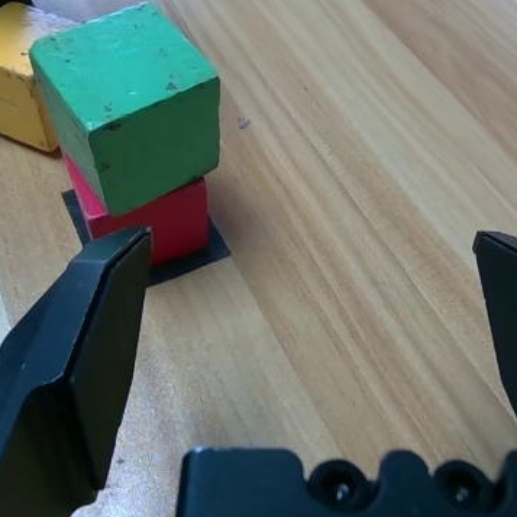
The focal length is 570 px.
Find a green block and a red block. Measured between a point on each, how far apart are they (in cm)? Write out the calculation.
Green block: pixel (126, 87), depth ≈ 15.4 cm
Red block: pixel (178, 215), depth ≈ 19.4 cm
Offset across the image ≈ 3.5 cm
Depth offset = 19.4 - 15.4 = 4.0 cm
Distance = sqrt(offset across the image^2 + depth offset^2) = sqrt(3.5^2 + 4.0^2) = 5.3 cm
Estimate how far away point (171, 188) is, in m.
0.181
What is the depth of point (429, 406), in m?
0.190
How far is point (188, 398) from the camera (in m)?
0.186
